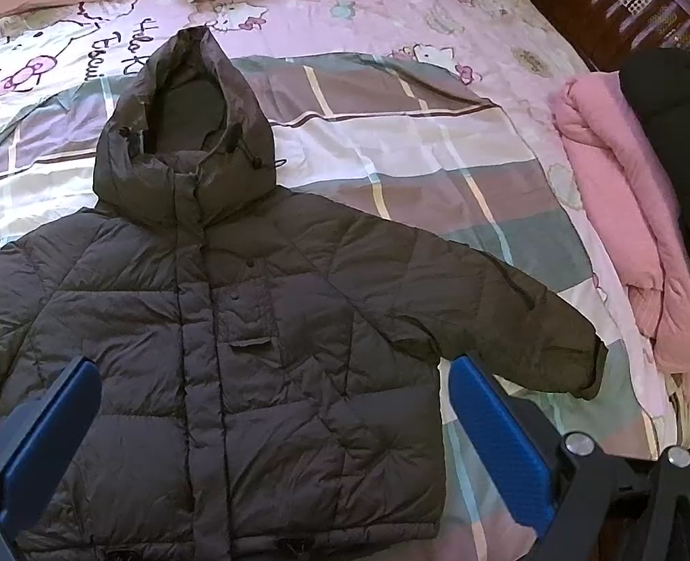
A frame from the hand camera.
Measured point to point, the surface at (301, 505) and the surface at (449, 90) are 32.8 inches apart.
Out of the surface at (449, 90) and the surface at (176, 475), closest to the camera is the surface at (176, 475).
The z-distance from the camera to the surface at (27, 194) is 21.0 inches.
Measured point to point, the surface at (12, 268) and the surface at (468, 290) are 26.9 inches apart.
The camera's distance to the surface at (350, 313) is greater than its distance to the surface at (301, 505) by 5.0 inches.
Looking through the camera, the surface at (12, 268) is about 18.1 inches away.
The surface at (27, 194) and the surface at (350, 313) sit about 22.3 inches from each other.
